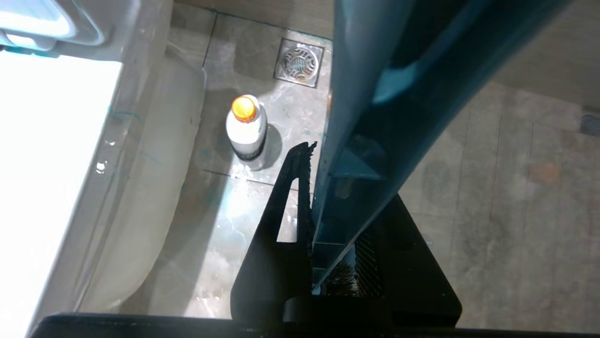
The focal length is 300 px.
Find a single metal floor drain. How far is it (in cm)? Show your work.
Pixel: (298, 62)
Edges: (277, 58), (319, 67)
Size in the image = sqrt((319 - 277)^2 + (67 - 58)^2) = 43 px
Actual size ≈ 10.4 cm
Depth = focal length * actual size / size in the image = 300 * 10.4 / 43 = 72.6 cm
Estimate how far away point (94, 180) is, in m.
0.255
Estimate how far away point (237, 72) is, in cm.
70.9
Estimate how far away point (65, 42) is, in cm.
24.2
